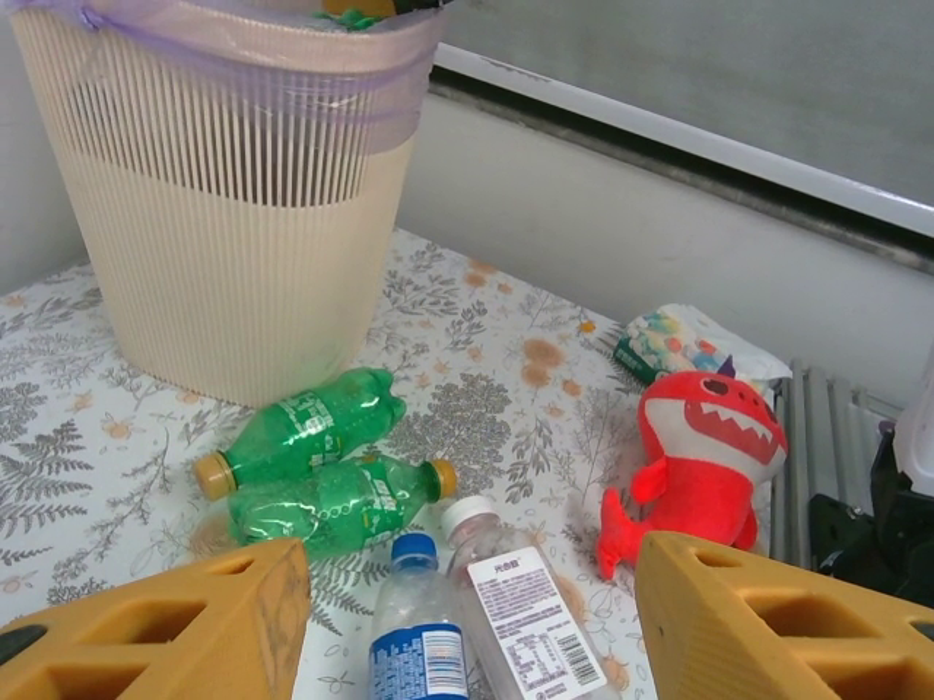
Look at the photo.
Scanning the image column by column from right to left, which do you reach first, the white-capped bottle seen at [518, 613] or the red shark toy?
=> The red shark toy
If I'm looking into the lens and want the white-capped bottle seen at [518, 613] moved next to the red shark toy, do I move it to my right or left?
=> Left
